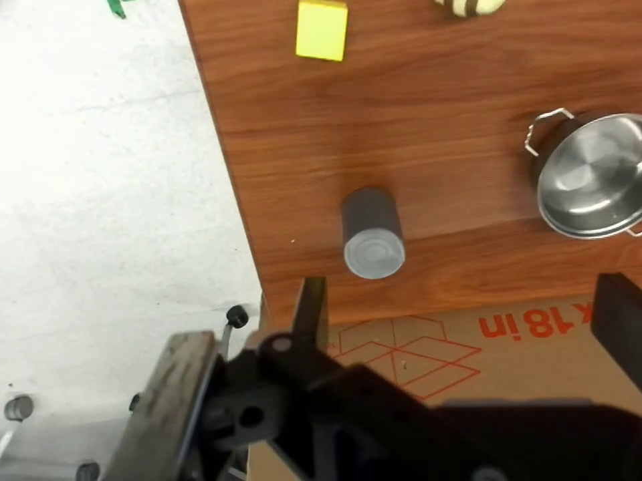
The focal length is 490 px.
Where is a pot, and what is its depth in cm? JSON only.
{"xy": [602, 176], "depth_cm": 39.4}
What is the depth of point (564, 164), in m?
0.386
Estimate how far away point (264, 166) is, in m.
0.378
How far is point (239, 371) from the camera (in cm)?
11.2
